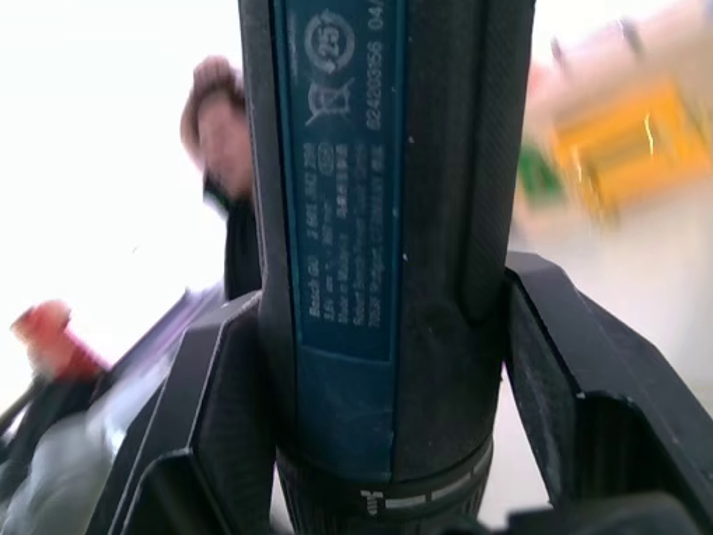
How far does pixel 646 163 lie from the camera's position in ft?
1.44

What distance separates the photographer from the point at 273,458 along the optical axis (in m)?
0.08

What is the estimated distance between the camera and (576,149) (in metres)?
0.47

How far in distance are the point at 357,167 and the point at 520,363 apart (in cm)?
3.7

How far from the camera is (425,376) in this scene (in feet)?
0.24

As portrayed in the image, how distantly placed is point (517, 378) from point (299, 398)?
3.1 cm

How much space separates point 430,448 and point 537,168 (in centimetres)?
47.1

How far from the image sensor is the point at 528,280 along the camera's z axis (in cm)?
7.6

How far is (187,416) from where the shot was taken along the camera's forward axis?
6.2cm

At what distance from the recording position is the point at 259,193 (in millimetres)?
66

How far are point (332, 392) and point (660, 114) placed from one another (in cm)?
43.2

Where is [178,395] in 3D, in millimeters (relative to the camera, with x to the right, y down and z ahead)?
(-21, 15, 66)

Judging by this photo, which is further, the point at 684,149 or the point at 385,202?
the point at 684,149

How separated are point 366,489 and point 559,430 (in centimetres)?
3.0

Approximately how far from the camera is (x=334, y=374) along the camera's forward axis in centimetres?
7.3

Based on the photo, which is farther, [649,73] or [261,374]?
[649,73]

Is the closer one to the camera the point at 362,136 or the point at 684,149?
the point at 362,136

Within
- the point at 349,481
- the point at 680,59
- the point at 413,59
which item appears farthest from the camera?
the point at 680,59

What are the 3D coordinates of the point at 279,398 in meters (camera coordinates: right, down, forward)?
(-0.011, 0.019, 0.080)

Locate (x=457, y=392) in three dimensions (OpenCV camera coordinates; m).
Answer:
(0.014, 0.017, 0.076)

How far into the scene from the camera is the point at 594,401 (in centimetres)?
6.1

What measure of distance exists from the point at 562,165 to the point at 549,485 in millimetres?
453

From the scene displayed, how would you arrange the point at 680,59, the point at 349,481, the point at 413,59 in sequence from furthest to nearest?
the point at 680,59 → the point at 349,481 → the point at 413,59
